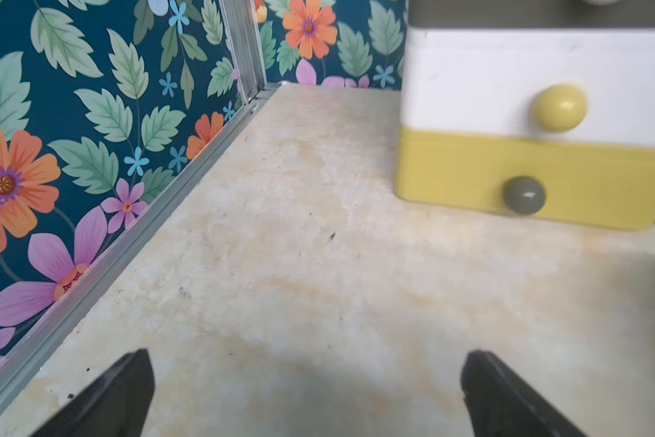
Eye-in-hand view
[INFO] left or right from the jaws to the tower at pixel column 577, row 86: right
[INFO] remaining fingertip advance to the tower at pixel column 577, row 86: 14.5 cm
[INFO] vertical aim offset for the tower at pixel column 577, row 86, gripper frame: up 4.2 cm
